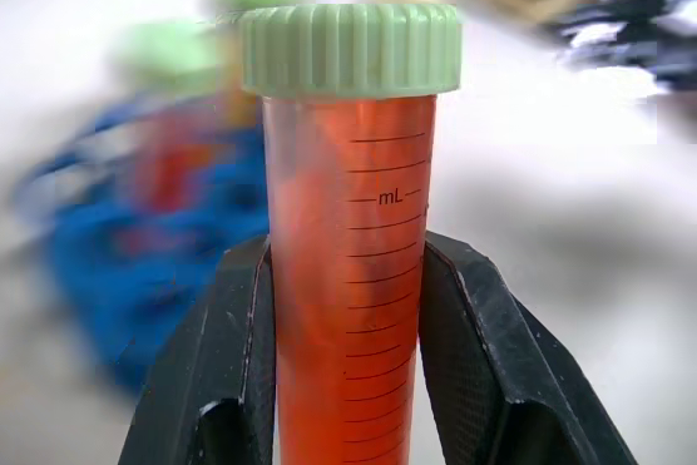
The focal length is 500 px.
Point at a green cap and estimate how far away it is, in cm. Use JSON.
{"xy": [341, 50], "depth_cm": 6.5}
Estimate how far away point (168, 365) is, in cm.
6.4
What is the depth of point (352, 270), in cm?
7.6
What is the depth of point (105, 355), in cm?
19.6
